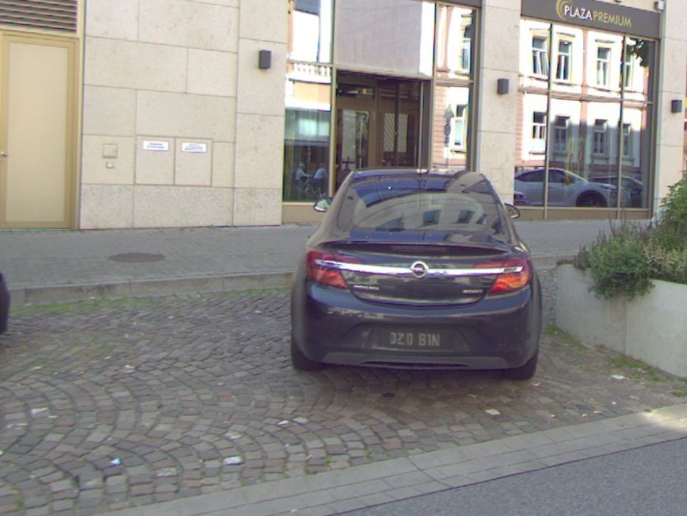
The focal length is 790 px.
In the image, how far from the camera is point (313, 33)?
2477 inches

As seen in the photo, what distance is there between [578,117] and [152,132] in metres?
38.6

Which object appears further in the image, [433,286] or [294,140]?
[294,140]

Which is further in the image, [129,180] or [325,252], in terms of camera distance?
[129,180]

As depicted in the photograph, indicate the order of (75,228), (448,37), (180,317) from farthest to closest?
(448,37)
(75,228)
(180,317)

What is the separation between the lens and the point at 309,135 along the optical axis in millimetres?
38090

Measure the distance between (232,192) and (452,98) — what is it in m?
31.3

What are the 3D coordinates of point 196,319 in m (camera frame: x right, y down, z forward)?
(-1.30, 0.52, 7.35)

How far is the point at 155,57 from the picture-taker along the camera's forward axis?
40.6 feet

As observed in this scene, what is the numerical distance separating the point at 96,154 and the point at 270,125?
9.06 feet

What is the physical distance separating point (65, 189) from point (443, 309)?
885cm

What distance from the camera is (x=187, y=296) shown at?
8.35 m

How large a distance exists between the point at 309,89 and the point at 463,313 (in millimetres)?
35149

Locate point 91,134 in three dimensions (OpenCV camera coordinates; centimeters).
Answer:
(-376, -180, 1216)

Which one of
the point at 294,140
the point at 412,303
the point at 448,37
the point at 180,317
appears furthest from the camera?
the point at 448,37

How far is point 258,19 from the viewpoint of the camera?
1293 centimetres

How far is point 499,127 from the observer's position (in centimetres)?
1529

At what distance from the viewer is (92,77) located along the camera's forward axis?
39.5 feet

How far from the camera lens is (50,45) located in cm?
1192

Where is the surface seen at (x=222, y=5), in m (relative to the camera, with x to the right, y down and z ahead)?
(-1.95, -3.93, 12.72)

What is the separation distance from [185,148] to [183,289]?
180 inches

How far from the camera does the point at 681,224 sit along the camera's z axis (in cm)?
649

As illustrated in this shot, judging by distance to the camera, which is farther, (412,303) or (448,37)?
(448,37)
